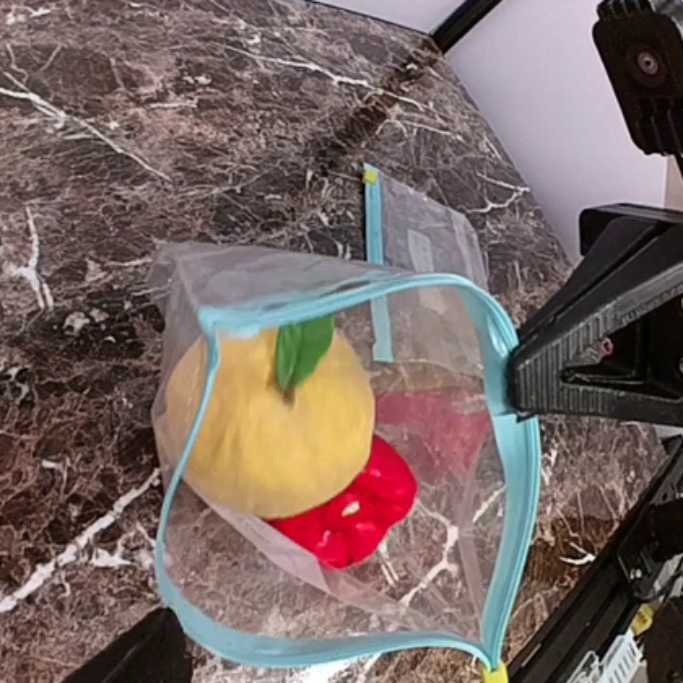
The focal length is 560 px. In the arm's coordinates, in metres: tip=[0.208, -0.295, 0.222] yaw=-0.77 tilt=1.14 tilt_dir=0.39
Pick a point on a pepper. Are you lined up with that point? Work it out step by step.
Pepper: pixel (343, 530)
Spot straight below the gripper: (238, 643)
Offset right in the picture ≈ 0.066 m
Offset up in the picture ≈ 0.056 m
Picture right, in the arm's axes = (cos(yaw), sin(yaw)) = (cos(-0.77), sin(-0.77)) = (0.718, -0.696)
Picture up, in the arm's axes = (-sin(yaw), cos(yaw)) = (0.696, 0.718)
Move = offset right × picture right + offset up × picture up = 0.066 × (0.718, -0.696) + 0.056 × (0.696, 0.718) = (0.086, -0.006) m
Goal = tip + move = (0.208, -0.295) + (0.086, -0.006) = (0.294, -0.301) m
Length of the move = √(0.086² + (-0.006)²) = 0.086 m
Lined up (within 0.02 m)? 0.086 ≥ 0.02, so no
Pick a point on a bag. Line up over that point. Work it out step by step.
Bag: pixel (249, 581)
Spot straight below the gripper: (238, 643)
Offset right in the picture ≈ 0.059 m
Offset up in the picture ≈ 0.039 m
Picture right, in the arm's axes = (cos(yaw), sin(yaw)) = (cos(-0.77), sin(-0.77)) = (0.718, -0.696)
Picture up, in the arm's axes = (-sin(yaw), cos(yaw)) = (0.696, 0.718)
Move = offset right × picture right + offset up × picture up = 0.059 × (0.718, -0.696) + 0.039 × (0.696, 0.718) = (0.070, -0.013) m
Goal = tip + move = (0.208, -0.295) + (0.070, -0.013) = (0.278, -0.308) m
Length of the move = √(0.070² + (-0.013)²) = 0.071 m
Lined up already (within 0.02 m)? 0.071 ≥ 0.02, so no
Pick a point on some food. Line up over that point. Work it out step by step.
Food: pixel (278, 451)
Spot straight below the gripper: (238, 643)
Offset right in the picture ≈ 0.008 m
Offset up in the picture ≈ 0.065 m
Picture right, in the arm's axes = (cos(yaw), sin(yaw)) = (cos(-0.77), sin(-0.77)) = (0.718, -0.696)
Picture up, in the arm's axes = (-sin(yaw), cos(yaw)) = (0.696, 0.718)
Move = offset right × picture right + offset up × picture up = 0.008 × (0.718, -0.696) + 0.065 × (0.696, 0.718) = (0.051, 0.041) m
Goal = tip + move = (0.208, -0.295) + (0.051, 0.041) = (0.259, -0.254) m
Length of the move = √(0.051² + 0.041²) = 0.065 m
Lined up already (within 0.02 m)? 0.065 ≥ 0.02, so no
